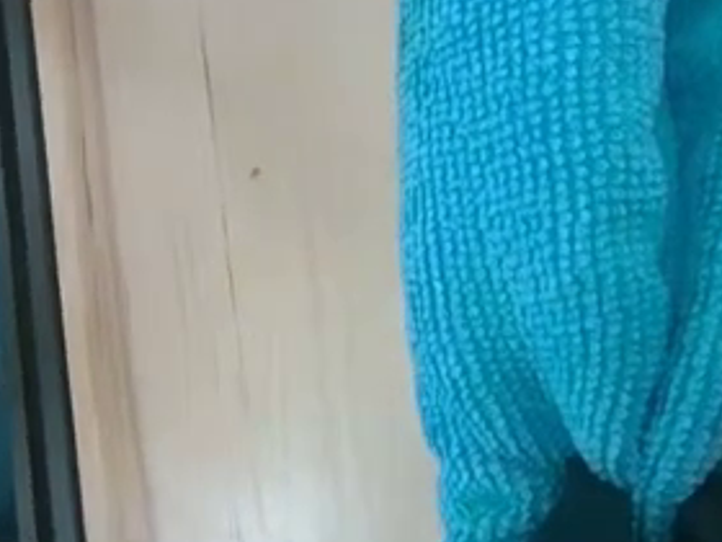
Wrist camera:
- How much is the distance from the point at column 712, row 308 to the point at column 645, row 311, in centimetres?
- 0.8 cm.
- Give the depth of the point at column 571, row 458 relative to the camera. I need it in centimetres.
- 9.7 cm.
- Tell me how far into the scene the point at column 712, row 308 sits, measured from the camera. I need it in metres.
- 0.092 m.
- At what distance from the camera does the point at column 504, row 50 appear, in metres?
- 0.104 m.
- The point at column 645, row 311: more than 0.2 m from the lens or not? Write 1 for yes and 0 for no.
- 0
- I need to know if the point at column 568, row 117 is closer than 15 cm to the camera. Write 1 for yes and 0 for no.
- 1
